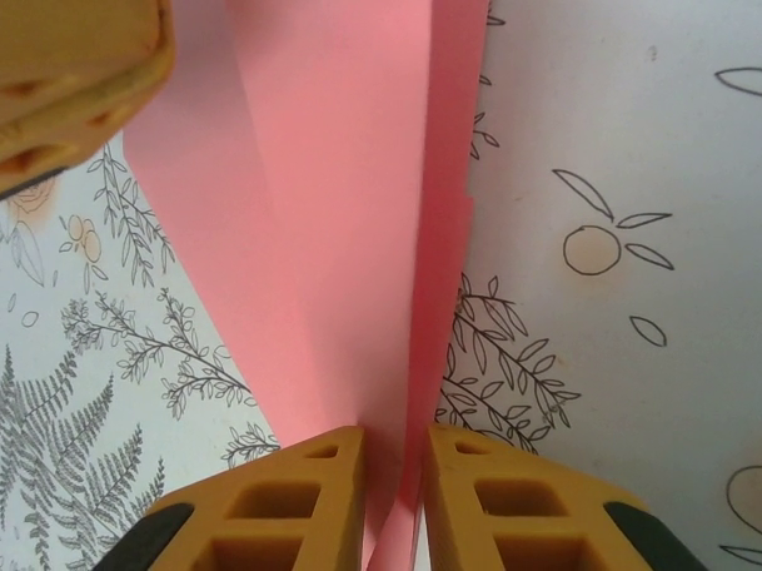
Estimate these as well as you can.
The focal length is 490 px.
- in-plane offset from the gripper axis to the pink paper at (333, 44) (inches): 0.5 left, 2.7 up
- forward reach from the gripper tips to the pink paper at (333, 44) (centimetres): 2.9
